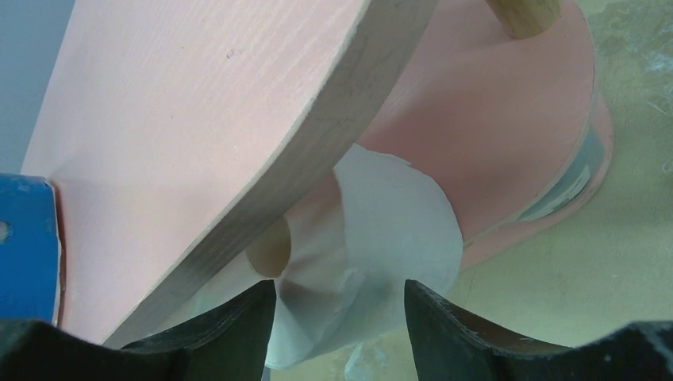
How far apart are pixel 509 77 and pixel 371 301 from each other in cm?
14.8

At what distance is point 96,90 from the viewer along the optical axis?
5.50 inches

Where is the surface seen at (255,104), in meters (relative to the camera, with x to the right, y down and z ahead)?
(-0.017, -0.018, 0.067)

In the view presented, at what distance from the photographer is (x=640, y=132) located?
304 millimetres

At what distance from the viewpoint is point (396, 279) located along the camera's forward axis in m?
0.154

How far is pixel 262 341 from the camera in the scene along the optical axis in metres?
0.113

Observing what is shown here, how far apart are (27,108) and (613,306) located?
0.649 m

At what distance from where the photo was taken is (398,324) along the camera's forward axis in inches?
6.82

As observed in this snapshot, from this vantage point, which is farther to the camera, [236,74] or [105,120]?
[105,120]

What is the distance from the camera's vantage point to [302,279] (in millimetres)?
142

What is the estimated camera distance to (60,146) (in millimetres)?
172

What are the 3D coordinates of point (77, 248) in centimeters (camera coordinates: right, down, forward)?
(-11.0, 2.2, 14.2)

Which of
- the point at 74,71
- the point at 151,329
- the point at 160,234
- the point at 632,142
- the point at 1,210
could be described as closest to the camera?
the point at 160,234

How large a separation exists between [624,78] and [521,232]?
17.0 centimetres

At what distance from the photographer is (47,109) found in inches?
7.99

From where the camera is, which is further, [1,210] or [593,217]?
[593,217]

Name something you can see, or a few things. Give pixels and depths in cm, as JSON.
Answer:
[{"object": "bare white paper towel roll", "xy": [397, 231], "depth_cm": 15.4}]

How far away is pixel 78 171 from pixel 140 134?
0.227ft
